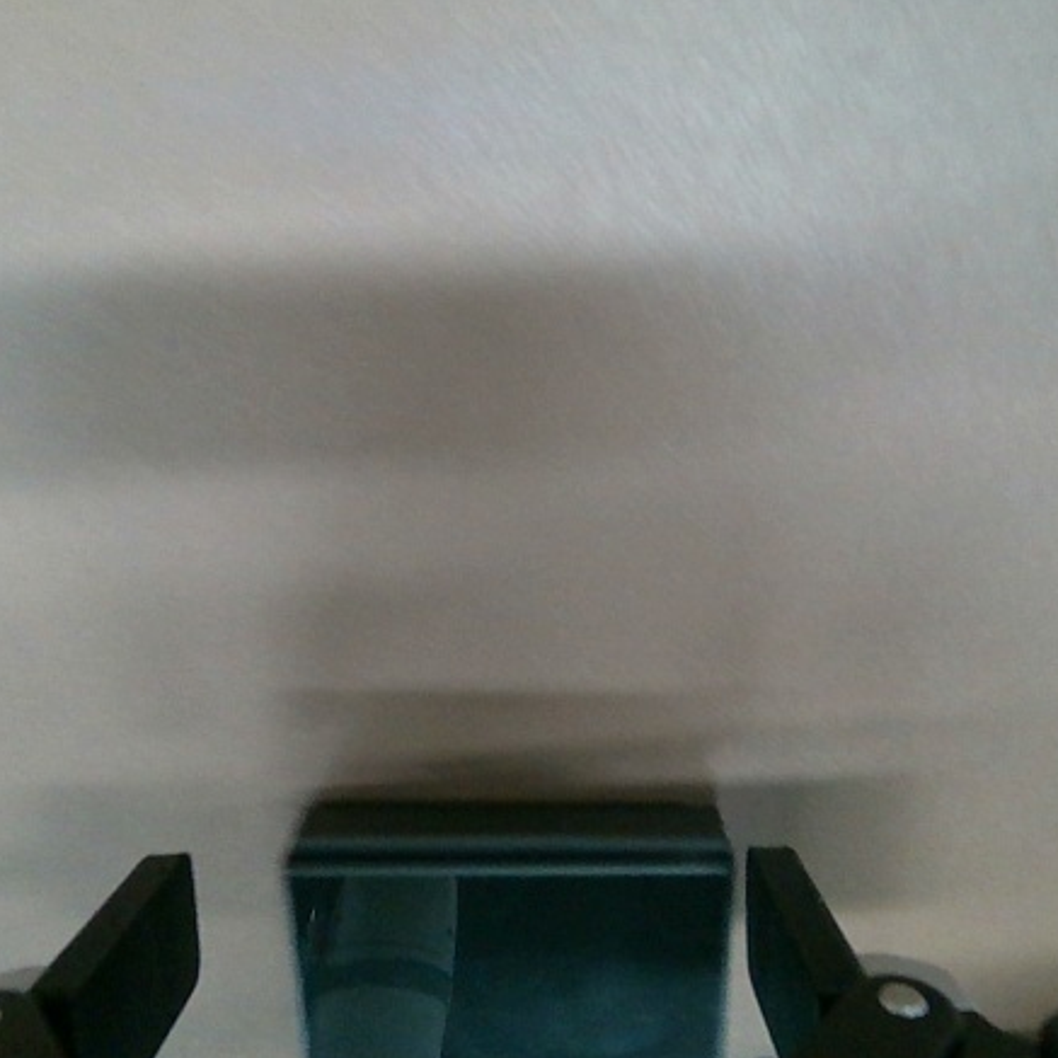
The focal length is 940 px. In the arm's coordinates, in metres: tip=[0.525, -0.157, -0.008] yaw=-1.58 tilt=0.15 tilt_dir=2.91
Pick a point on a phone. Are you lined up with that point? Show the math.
Phone: pixel (509, 945)
Going straight down, the gripper lands at: (472, 867)
Offset right in the image ≈ 0.007 m
Offset up in the image ≈ -0.004 m
Image right, in the arm's axes = (cos(yaw), sin(yaw)) = (cos(-1.58), sin(-1.58)) = (-0.009, -1.000)
Image up, in the arm's axes = (-sin(yaw), cos(yaw)) = (1.000, -0.009)
Move = offset right × image right + offset up × image up = 0.007 × (-0.009, -1.000) + (-0.004) × (1.000, -0.009) = (-0.004, -0.007) m
Target = tip + move = (0.525, -0.157) + (-0.004, -0.007) = (0.521, -0.164) m
Length of the move = √((-0.004)² + (-0.007)²) = 0.008 m
Lined up (within 0.02 m)? 0.008 < 0.02, so yes
